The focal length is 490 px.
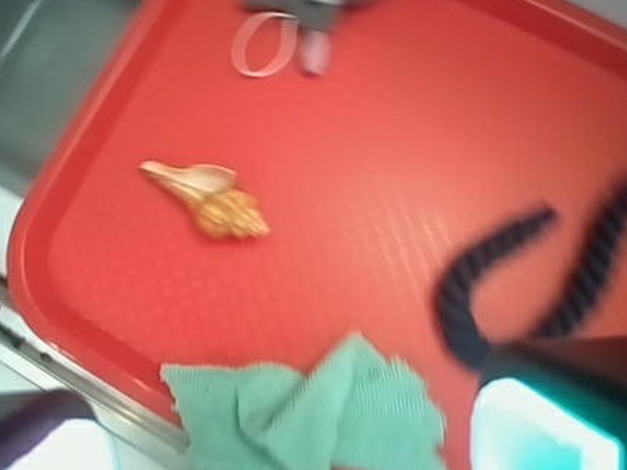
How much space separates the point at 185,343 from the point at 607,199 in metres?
0.231

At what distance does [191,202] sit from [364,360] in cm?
11.5

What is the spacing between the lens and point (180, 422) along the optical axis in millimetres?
231

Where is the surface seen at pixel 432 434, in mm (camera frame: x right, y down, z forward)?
(57, 96, 232)

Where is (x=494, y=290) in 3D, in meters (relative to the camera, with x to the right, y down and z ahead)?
(0.092, 0.028, 0.246)

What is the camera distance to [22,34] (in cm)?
27.9

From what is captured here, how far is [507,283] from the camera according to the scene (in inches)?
9.72

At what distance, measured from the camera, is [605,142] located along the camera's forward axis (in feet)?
0.842

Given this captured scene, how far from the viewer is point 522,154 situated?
0.256 metres

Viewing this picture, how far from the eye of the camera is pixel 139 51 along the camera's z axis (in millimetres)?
258

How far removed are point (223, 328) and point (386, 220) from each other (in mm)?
101

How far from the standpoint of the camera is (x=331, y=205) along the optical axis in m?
0.254

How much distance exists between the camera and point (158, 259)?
252 mm

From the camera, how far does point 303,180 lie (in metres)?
0.256

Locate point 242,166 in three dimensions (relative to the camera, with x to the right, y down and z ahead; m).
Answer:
(-0.038, -0.037, 0.257)

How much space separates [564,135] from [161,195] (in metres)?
0.219

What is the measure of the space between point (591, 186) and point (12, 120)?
0.328 m

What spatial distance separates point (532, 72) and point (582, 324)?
0.446ft
